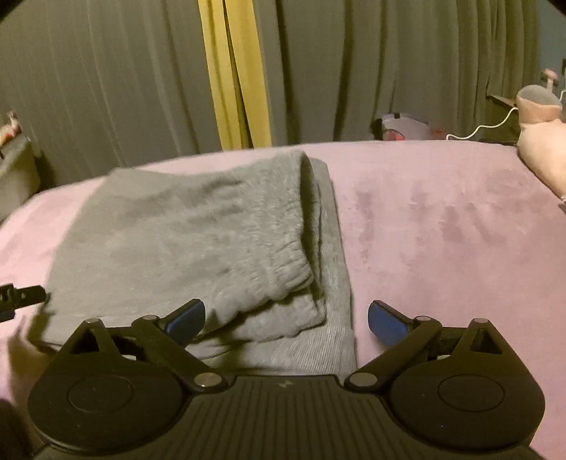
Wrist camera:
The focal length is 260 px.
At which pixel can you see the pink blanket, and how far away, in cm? (442, 230), 23.9 cm
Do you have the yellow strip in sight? yes
